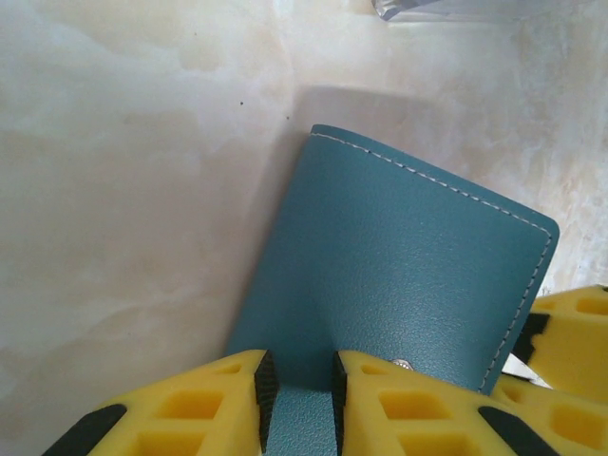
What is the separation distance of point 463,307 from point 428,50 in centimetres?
9.0

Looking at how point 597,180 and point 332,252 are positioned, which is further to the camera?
point 597,180

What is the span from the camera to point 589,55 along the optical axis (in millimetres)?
218

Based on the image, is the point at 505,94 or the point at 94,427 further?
the point at 505,94

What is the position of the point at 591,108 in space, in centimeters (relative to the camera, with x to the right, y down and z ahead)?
(18.7, -7.8, 23.5)

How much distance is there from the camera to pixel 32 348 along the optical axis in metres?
0.07

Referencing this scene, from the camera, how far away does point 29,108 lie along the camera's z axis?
66 millimetres

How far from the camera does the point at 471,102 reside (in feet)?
0.50

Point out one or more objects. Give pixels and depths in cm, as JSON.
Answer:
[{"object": "pale marbled table", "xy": [123, 190], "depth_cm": 7.8}]

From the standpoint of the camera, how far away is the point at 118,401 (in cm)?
6.4

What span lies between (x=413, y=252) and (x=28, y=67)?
8.8 centimetres

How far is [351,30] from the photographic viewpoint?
107 millimetres

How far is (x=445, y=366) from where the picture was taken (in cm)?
9.5

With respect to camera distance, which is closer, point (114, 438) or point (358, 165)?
point (114, 438)

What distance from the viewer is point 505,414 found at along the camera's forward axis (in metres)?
0.06

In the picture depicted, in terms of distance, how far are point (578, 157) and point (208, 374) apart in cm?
26.7

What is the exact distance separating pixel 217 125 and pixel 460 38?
106 mm

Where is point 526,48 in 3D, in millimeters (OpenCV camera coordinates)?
(106, -85, 172)
